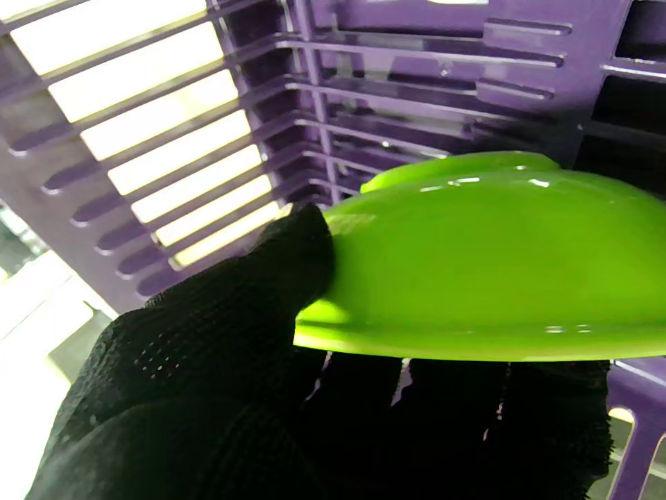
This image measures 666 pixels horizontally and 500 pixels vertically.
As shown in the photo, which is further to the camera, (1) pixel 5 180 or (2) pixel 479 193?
(1) pixel 5 180

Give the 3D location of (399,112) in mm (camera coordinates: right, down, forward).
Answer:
(32, -66, 187)

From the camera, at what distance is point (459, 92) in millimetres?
166

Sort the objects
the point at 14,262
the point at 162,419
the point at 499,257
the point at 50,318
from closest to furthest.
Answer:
1. the point at 162,419
2. the point at 499,257
3. the point at 50,318
4. the point at 14,262

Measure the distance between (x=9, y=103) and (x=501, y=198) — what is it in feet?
0.602

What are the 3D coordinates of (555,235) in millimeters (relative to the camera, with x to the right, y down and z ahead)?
(48, -3, 86)

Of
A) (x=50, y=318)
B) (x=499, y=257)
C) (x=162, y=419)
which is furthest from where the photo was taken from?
(x=50, y=318)

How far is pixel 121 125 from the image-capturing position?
0.577 ft

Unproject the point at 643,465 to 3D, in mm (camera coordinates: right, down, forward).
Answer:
(136, 94, 171)

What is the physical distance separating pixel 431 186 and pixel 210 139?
0.479 feet

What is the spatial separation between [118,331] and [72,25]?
0.148 metres

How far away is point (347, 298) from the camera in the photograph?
98 mm

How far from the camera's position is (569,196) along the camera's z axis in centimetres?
9.0

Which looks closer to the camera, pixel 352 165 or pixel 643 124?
pixel 643 124

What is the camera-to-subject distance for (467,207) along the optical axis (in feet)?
0.307

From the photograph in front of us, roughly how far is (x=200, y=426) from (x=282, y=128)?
0.622 ft

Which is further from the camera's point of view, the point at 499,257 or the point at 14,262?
the point at 14,262

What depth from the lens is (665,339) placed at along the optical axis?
7.6cm

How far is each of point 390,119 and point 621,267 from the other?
5.36 inches

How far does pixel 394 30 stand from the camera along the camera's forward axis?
170 millimetres

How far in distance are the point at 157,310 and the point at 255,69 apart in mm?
169

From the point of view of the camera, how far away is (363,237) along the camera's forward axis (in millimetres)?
102

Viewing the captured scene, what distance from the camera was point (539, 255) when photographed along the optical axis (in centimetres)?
8.5
